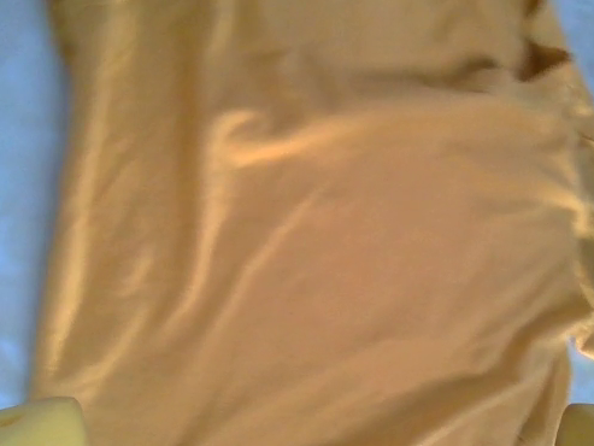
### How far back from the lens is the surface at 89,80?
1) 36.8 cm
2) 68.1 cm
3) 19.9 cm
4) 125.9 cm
3) 19.9 cm

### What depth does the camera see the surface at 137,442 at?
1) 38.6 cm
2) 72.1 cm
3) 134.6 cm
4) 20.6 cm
4) 20.6 cm

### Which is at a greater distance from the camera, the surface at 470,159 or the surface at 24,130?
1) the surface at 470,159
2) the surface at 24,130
1) the surface at 470,159

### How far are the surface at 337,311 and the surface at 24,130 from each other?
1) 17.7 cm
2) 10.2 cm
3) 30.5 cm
1) 17.7 cm

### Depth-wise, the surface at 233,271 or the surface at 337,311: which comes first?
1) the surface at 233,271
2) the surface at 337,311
1) the surface at 233,271

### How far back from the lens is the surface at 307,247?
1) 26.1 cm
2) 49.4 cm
1) 26.1 cm

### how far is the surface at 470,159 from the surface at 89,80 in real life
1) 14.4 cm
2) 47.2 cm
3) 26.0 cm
3) 26.0 cm

